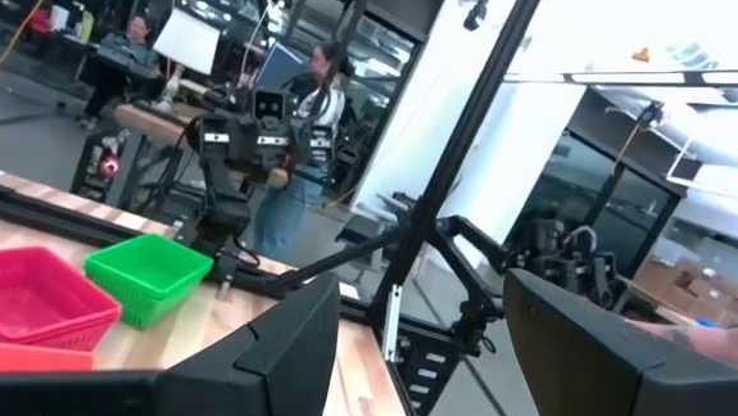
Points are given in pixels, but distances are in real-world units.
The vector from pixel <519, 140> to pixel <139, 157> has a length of 376 centimetres.
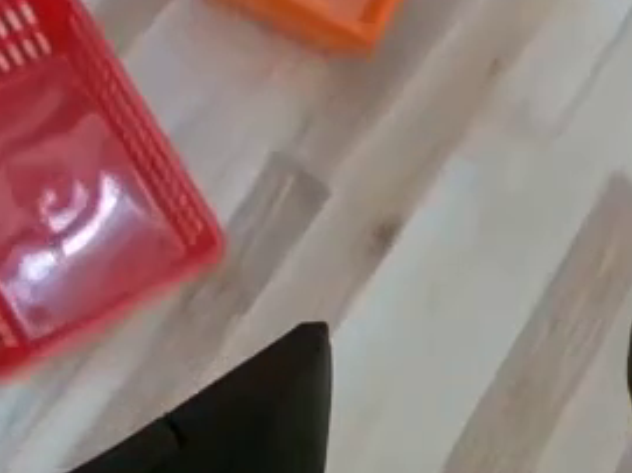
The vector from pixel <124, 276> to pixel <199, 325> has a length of 4 centimetres.
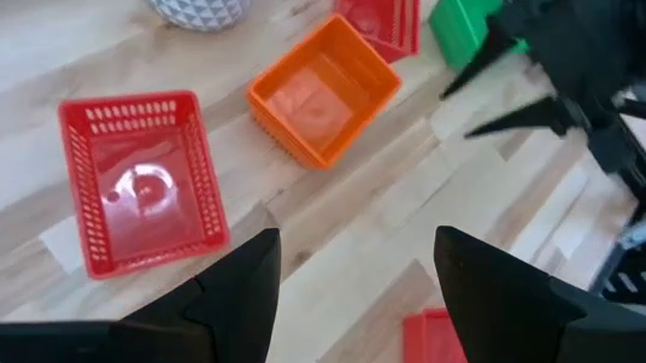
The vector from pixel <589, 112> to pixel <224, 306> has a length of 30 centimetres.
